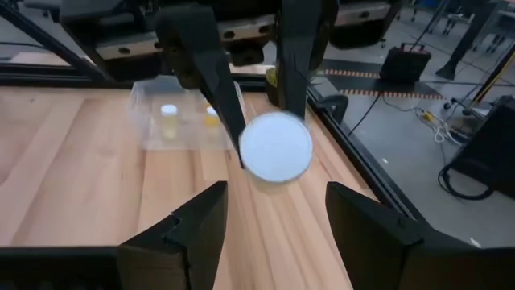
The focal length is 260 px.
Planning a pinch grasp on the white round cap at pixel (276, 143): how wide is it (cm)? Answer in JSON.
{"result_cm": 3}
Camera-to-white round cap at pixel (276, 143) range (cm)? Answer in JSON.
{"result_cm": 10}
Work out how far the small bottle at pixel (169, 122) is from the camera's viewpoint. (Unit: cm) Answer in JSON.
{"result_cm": 44}
